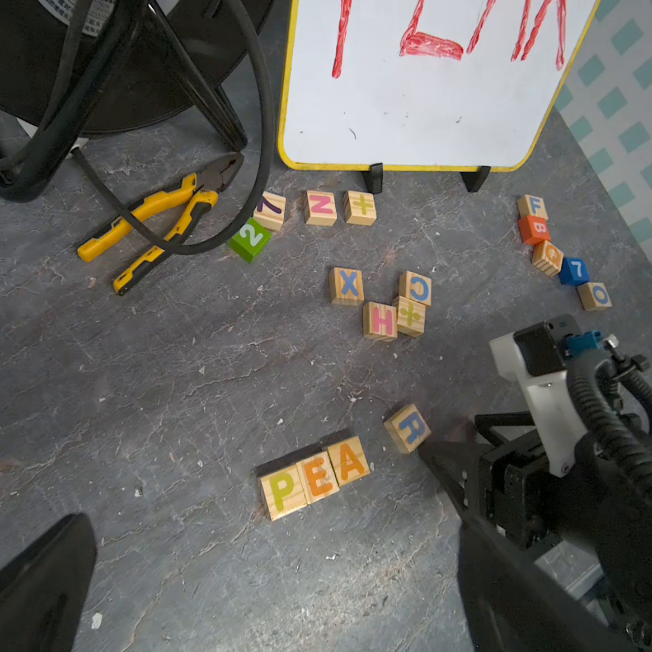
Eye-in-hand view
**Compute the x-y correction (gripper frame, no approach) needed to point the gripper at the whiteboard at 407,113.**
13.7 cm right / 9.7 cm up

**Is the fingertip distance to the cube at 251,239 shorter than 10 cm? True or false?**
False

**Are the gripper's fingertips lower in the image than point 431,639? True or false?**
False

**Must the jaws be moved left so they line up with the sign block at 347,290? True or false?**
False

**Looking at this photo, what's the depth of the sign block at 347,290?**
35.5 cm

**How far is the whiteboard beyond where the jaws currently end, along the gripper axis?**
36.8 cm

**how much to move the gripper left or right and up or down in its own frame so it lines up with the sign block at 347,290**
7.1 cm right / 4.4 cm down

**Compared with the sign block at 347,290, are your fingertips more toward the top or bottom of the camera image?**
Bottom

